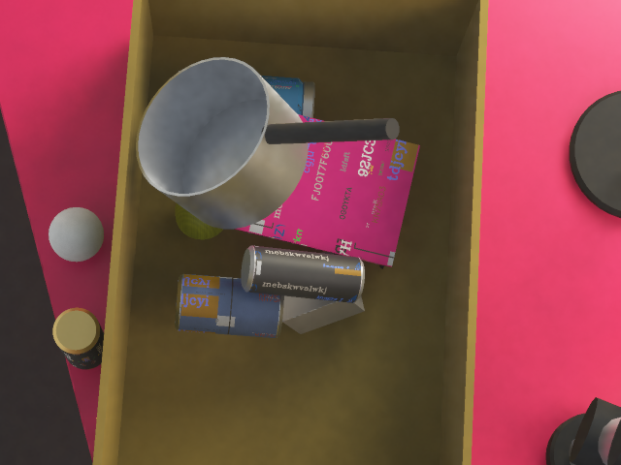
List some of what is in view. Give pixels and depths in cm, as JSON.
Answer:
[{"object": "can", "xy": [80, 337], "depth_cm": 188.5}]

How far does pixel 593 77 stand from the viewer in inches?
83.47

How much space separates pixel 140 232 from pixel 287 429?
30.1cm

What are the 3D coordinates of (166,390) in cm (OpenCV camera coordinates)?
(-17.2, 19.0, 200.8)

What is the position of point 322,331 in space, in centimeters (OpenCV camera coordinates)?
(1.5, 12.0, 203.1)

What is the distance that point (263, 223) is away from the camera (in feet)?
6.39

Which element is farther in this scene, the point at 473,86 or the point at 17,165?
the point at 17,165

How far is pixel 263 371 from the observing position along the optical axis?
79.43 inches

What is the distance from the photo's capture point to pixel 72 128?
6.814 feet

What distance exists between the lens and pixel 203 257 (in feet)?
6.71

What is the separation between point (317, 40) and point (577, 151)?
1.151 ft

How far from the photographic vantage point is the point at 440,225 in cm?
206.6

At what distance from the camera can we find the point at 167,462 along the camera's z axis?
1989 millimetres

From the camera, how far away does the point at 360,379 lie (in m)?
2.02

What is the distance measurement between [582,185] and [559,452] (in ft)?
1.10

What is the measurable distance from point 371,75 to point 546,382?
43.9cm

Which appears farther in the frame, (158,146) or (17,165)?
(17,165)

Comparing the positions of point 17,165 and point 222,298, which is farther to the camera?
point 17,165
